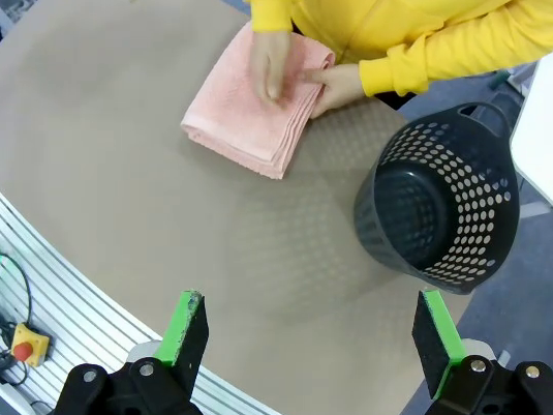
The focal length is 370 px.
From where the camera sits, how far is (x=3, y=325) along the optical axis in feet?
2.250

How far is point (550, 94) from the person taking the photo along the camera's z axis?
29.31 inches

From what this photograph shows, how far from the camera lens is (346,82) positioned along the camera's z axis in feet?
1.921

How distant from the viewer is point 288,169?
26.23 inches

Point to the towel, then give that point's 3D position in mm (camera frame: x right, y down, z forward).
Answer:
(249, 114), at (-46, -155, 612)

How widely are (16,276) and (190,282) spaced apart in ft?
1.620

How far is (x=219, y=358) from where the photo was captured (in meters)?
0.611

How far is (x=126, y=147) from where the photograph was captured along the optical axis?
25.78 inches

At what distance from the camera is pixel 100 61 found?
0.677 metres

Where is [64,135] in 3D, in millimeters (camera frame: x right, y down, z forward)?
(-420, -141, 651)

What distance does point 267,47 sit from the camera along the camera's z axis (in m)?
0.539

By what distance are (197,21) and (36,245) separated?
0.621 metres

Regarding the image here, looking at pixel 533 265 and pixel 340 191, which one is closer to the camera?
pixel 340 191

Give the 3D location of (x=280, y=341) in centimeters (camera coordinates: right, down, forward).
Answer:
(0.6, 23.1, 62.3)

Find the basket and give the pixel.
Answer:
(439, 207)

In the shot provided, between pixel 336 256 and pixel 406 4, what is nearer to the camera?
pixel 406 4

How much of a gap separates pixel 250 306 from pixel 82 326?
41.8 centimetres

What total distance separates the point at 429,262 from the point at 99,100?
2.294 feet

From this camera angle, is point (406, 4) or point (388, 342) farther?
point (388, 342)
